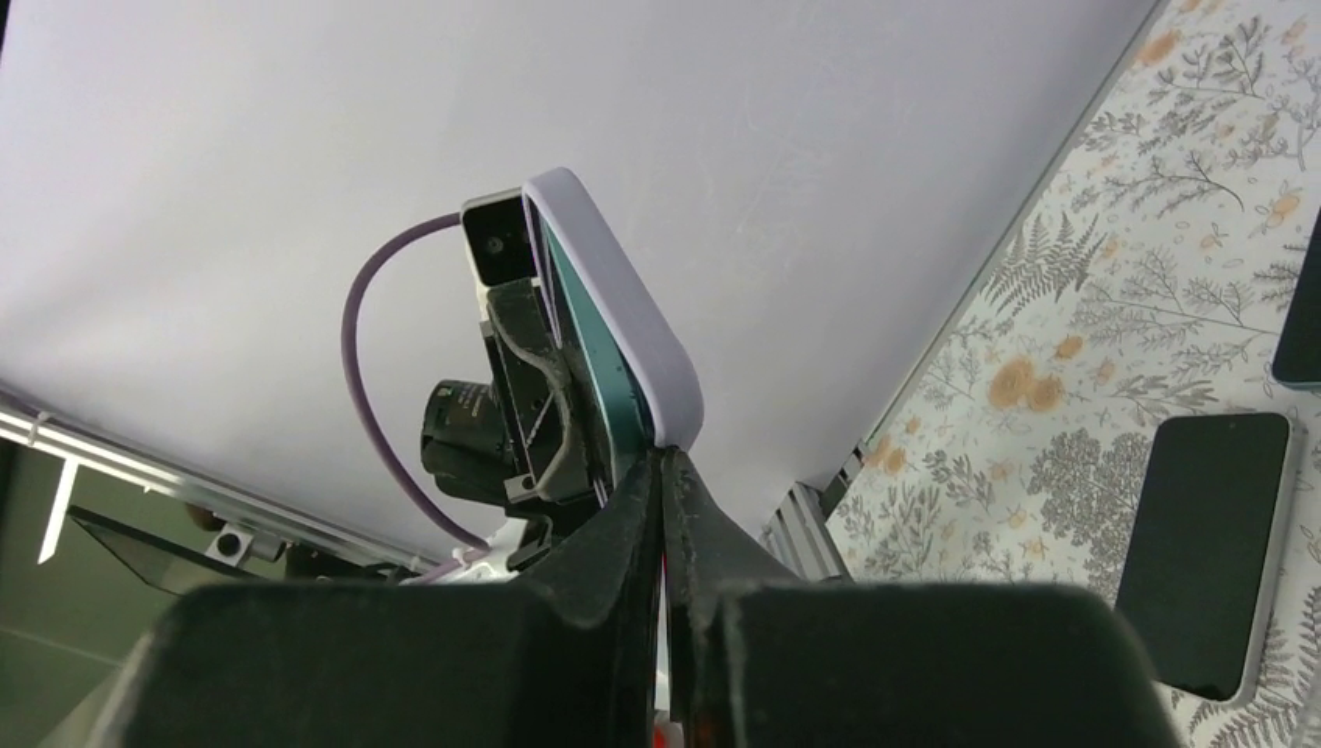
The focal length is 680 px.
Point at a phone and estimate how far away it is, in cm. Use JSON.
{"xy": [1222, 466], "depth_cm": 34.7}
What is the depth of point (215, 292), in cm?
70.4
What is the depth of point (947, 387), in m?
0.62
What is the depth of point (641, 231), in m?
0.70
